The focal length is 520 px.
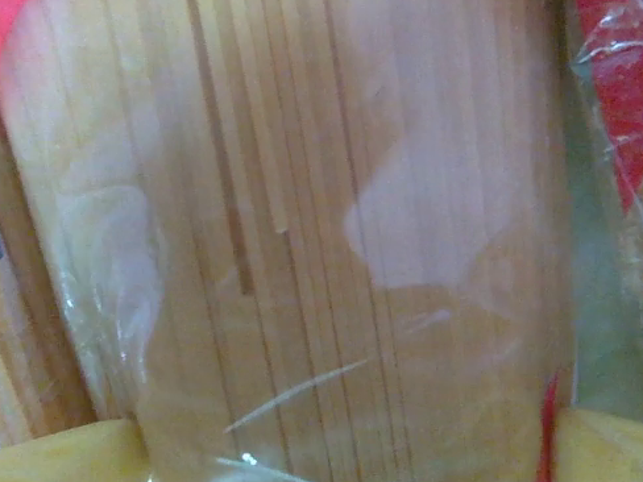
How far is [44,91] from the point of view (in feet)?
0.23

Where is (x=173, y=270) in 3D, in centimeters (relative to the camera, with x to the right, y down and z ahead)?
(-2.0, 0.4, 7.2)

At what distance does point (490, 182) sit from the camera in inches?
2.84

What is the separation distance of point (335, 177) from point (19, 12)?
0.05 m

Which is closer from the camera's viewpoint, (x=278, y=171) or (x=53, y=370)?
(x=278, y=171)

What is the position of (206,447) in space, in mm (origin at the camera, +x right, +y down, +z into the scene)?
(-18, 31, 79)

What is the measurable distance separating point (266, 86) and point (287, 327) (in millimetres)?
32

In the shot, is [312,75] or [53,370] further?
[53,370]

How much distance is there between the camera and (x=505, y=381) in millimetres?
79

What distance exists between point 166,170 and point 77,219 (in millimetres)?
17

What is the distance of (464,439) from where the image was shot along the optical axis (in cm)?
7.9

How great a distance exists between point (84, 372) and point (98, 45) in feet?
0.18

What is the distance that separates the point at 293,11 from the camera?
0.06m

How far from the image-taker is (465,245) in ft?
0.24

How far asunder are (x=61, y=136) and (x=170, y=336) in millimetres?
32

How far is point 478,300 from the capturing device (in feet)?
0.25

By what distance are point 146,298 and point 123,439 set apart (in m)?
0.03

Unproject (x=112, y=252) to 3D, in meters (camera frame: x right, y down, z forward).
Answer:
(-0.030, 0.002, 0.074)

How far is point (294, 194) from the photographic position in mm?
68

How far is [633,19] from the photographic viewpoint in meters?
0.07
